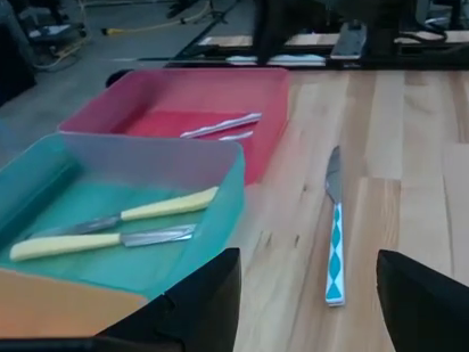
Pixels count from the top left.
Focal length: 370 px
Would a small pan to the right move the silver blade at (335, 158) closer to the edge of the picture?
no
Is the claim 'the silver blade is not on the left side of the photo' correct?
yes
